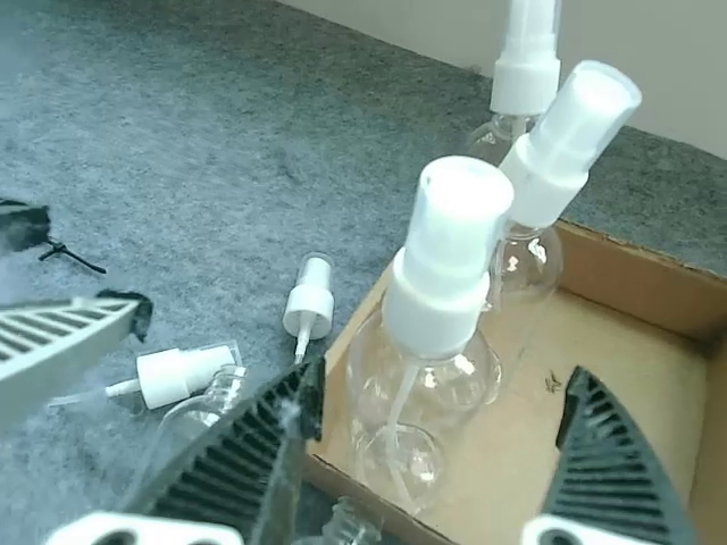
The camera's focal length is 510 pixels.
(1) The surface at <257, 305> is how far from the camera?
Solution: Approx. 257 mm.
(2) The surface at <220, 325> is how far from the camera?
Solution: Approx. 249 mm.
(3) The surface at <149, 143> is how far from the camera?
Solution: Approx. 340 mm.
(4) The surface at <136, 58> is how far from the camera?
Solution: Approx. 411 mm.
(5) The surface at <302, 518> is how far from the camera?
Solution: Approx. 195 mm.
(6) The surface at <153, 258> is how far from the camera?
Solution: Approx. 275 mm.
